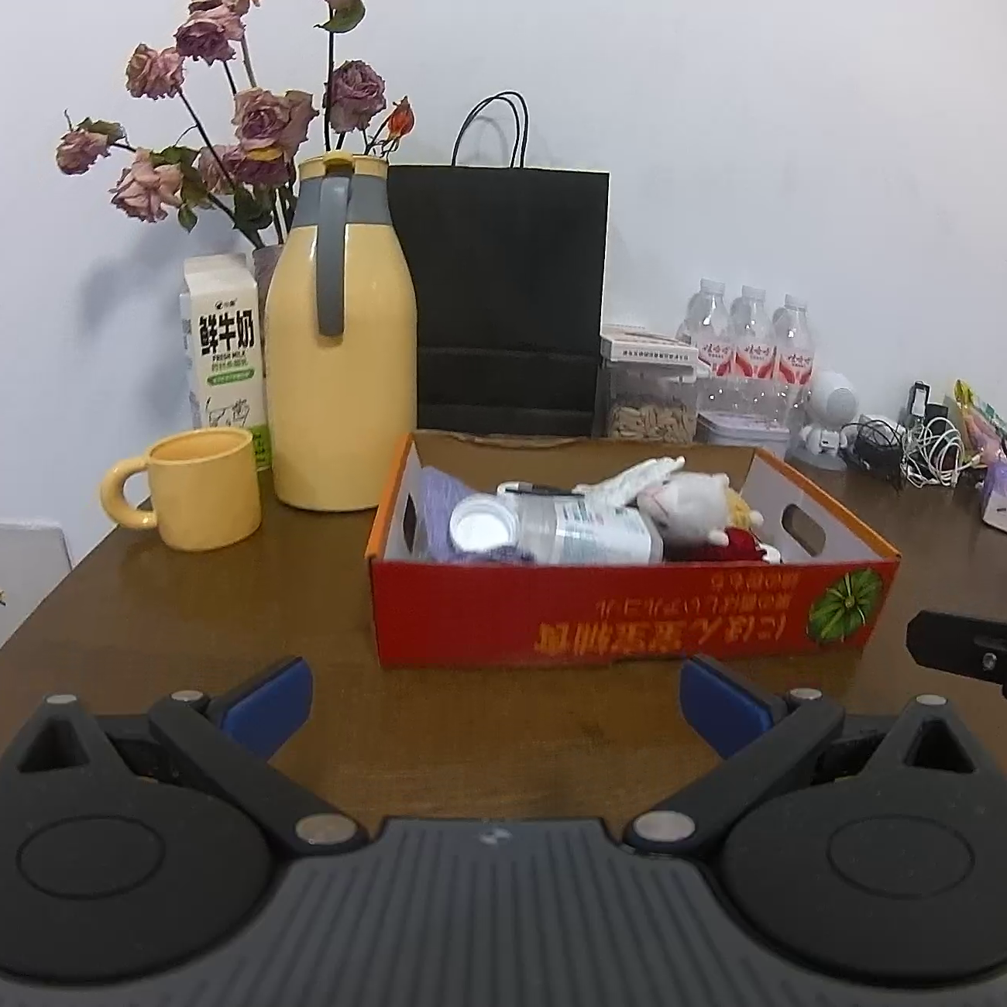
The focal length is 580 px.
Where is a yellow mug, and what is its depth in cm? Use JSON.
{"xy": [201, 473], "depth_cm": 39.6}
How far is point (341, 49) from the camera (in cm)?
52.2
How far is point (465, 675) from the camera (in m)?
0.310
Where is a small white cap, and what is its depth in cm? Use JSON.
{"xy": [481, 522], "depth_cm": 32.8}
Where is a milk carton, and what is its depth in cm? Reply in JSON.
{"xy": [218, 302], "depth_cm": 49.4}
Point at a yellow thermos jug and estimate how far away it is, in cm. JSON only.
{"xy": [338, 316], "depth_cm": 41.2}
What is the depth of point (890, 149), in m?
0.574
